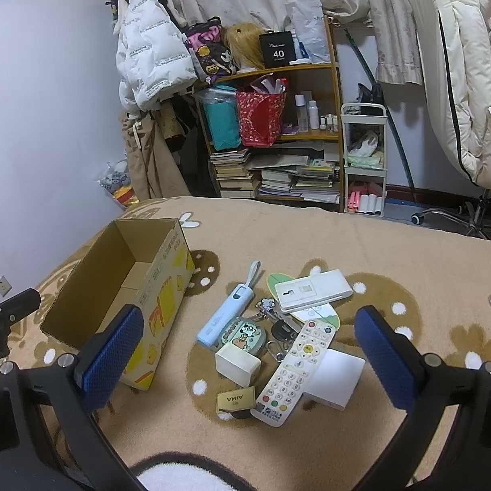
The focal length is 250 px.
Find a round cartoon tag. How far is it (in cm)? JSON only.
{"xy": [244, 336], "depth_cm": 29.5}
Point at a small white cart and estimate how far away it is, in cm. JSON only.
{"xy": [364, 160], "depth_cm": 94.4}
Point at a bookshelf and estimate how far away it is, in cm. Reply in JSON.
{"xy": [311, 136], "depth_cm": 100.8}
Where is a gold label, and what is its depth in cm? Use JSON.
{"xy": [235, 400], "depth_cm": 23.9}
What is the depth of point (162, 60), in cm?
74.8
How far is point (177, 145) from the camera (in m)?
1.280
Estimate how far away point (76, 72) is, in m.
0.928
